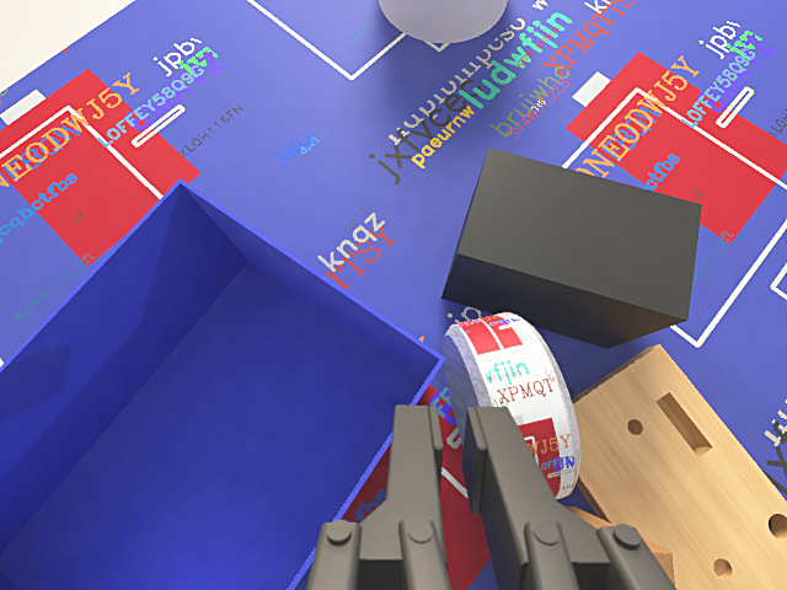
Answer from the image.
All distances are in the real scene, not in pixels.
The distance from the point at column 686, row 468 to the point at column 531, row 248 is 14.4 centimeters.
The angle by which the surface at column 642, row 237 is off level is 0 deg.
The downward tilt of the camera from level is 73 deg.
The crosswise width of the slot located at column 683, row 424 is 1.0 centimeters.
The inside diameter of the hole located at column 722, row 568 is 0.9 centimeters.
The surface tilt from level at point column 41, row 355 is 90 deg.
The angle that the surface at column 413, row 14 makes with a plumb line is 1 deg.
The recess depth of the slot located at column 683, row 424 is 1.1 centimeters.
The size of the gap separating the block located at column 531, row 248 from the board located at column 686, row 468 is 1.2 centimeters.
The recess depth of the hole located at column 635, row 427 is 1.0 centimeters.
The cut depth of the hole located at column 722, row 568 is 0.4 centimeters.
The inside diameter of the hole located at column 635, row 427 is 0.8 centimeters.
